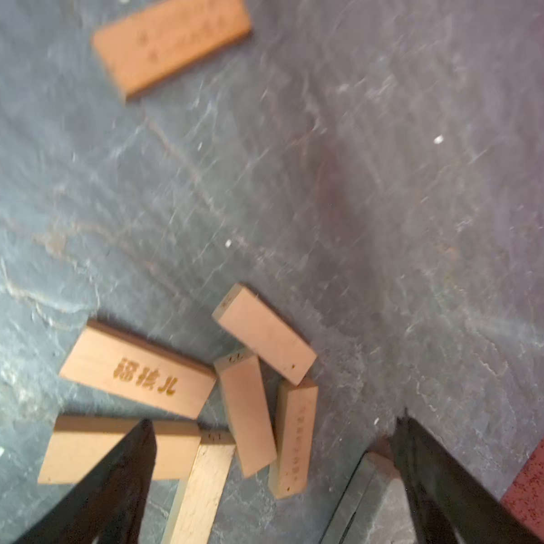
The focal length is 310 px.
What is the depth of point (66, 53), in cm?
13.9
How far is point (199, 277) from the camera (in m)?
0.180
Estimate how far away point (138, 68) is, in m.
0.140
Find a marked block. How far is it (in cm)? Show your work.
Pixel: (112, 361)
Edges: (73, 347), (208, 396)
Apparent size = √((208 − 73)² + (396 − 347)²) = 144 px
True size ≈ 7.4 cm
Depth = focal length × true size / apparent size = 310 × 7.4 / 144 = 15.9 cm
